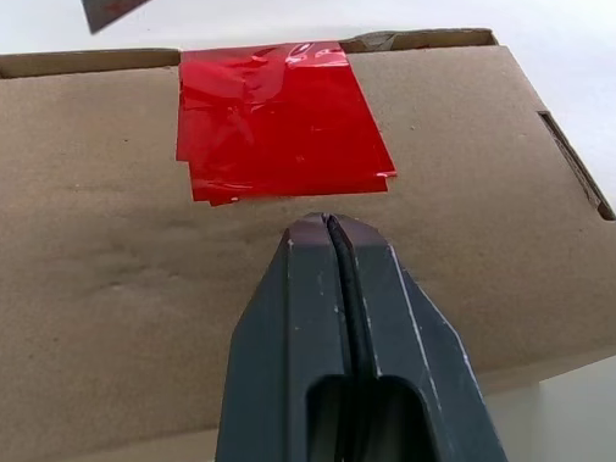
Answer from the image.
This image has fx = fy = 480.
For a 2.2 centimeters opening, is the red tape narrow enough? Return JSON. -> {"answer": false}
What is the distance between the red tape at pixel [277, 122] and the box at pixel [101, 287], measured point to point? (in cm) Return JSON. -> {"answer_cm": 5.7}
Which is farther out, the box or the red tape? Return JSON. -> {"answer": "red tape"}
